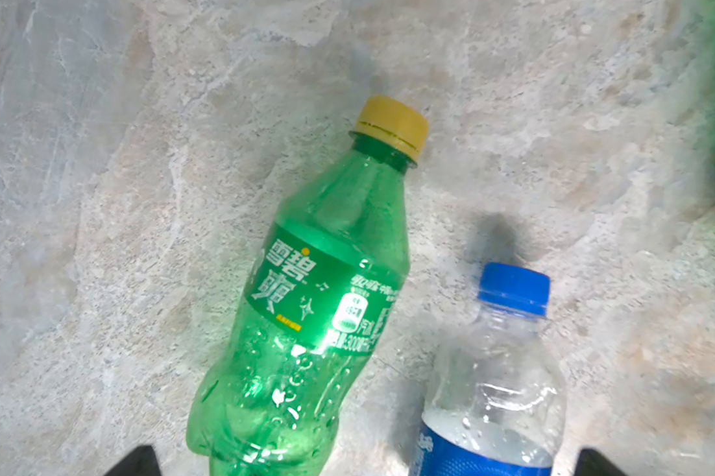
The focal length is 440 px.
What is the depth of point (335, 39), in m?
0.220
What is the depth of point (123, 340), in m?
0.225
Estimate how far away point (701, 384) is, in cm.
21.9
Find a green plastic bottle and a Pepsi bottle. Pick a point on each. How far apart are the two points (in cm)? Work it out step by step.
Green plastic bottle: pixel (329, 274), depth ≈ 16.1 cm
Pepsi bottle: pixel (493, 417), depth ≈ 17.1 cm
Offset across the image ≈ 8.3 cm
Depth offset = 17.1 - 16.1 = 1.0 cm
Total distance = √(offset across the image² + depth offset²) = √(8.3² + 1.0²) = 8.4 cm
